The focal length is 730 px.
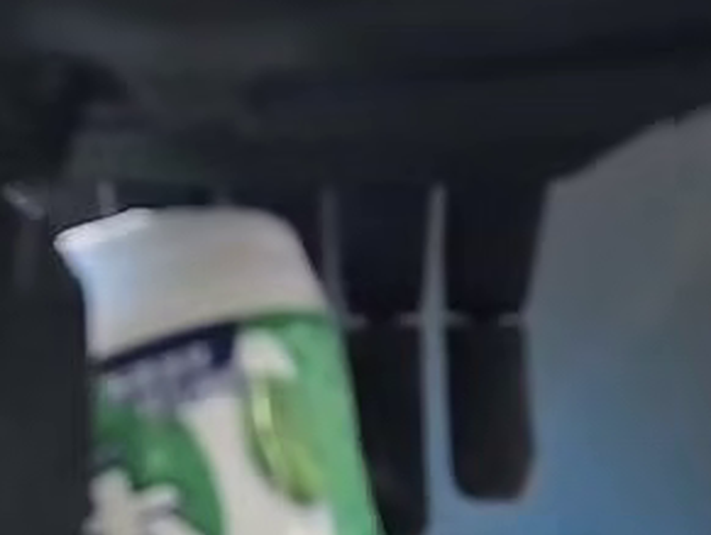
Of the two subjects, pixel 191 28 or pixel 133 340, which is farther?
pixel 133 340

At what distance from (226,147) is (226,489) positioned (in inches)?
1.53

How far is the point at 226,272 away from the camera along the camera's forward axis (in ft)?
0.304

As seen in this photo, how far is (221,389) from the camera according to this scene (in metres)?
0.088

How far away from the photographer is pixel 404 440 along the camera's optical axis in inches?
4.77

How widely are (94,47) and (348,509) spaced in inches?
2.35

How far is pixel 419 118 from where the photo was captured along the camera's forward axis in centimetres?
6.6

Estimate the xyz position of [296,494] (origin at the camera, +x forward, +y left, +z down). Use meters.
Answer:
(0.086, 0.007, 0.027)

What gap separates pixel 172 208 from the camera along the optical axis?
96mm

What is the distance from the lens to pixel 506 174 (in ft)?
0.257

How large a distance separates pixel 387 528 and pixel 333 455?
3.2 cm

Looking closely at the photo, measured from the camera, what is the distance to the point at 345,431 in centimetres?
9.4

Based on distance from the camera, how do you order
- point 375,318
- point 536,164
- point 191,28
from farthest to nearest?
point 375,318, point 536,164, point 191,28

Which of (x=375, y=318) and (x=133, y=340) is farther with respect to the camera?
(x=375, y=318)

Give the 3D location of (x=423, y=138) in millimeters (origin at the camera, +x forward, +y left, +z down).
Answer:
(70, -6, -12)

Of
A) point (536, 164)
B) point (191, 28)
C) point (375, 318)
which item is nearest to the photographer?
point (191, 28)

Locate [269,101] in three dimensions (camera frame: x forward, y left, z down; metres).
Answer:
(0.063, 0.007, -0.014)

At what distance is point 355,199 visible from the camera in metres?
0.112

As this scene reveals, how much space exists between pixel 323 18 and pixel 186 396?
0.165ft

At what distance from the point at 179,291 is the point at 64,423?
23 millimetres

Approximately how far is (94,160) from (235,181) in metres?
0.017

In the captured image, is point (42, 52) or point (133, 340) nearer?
point (42, 52)

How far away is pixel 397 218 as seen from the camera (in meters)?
0.114
